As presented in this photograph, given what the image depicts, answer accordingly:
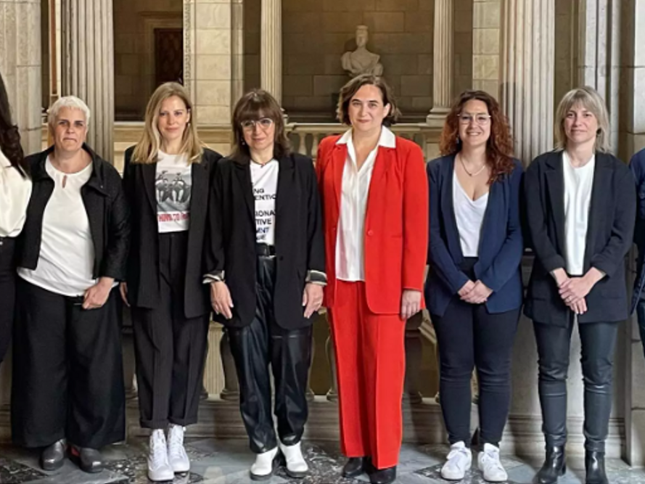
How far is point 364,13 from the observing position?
56.7 ft

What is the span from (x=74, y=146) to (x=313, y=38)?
12120mm

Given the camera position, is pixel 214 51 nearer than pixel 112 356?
No

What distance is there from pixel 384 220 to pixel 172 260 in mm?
916

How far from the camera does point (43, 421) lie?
18.6ft

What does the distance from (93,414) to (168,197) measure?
104 cm

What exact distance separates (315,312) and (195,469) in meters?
0.93

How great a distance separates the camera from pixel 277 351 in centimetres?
545

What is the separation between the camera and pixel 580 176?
543cm

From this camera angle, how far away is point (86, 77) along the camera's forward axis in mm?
6049

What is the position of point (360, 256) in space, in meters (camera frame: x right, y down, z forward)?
(0.16, 0.06, 5.46)

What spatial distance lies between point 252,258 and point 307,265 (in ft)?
0.76

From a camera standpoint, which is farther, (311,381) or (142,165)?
(311,381)

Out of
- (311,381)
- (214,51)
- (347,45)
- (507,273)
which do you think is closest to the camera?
(507,273)

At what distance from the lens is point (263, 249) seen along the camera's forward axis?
17.8 ft

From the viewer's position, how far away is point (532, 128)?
239 inches

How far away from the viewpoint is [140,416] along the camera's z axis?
5.59 meters

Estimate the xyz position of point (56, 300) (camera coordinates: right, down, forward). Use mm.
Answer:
(-1145, 253, 5576)

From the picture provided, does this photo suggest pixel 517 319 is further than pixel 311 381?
No

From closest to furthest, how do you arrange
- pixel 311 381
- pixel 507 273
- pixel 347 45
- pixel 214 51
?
pixel 507 273 → pixel 311 381 → pixel 214 51 → pixel 347 45

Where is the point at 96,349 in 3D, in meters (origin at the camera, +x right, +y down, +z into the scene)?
(-0.98, 0.47, 5.62)

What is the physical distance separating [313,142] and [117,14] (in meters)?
5.18

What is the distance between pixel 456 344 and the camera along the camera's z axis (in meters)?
5.53
